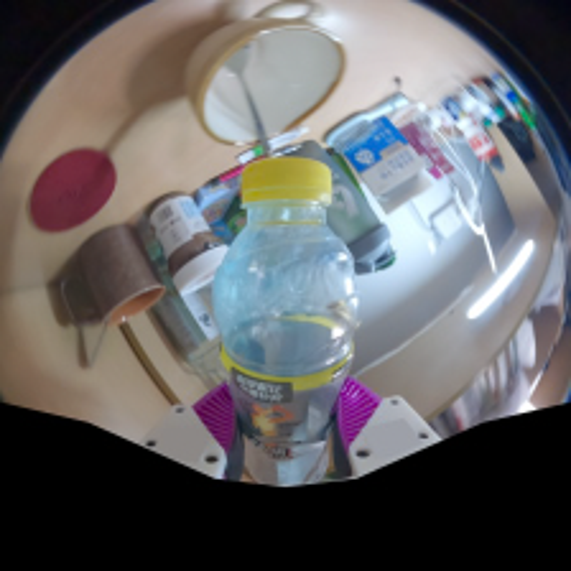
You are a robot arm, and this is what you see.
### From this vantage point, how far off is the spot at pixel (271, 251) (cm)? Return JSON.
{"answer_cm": 7.3}

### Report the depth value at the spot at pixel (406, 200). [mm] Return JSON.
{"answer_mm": 350}

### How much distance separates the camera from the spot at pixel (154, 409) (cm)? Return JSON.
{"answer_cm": 23.0}

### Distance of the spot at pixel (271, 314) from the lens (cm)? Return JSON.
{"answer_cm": 7.2}

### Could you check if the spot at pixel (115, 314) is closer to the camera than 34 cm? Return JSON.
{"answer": true}

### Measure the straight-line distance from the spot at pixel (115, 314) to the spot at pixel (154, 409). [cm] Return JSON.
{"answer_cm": 14.0}

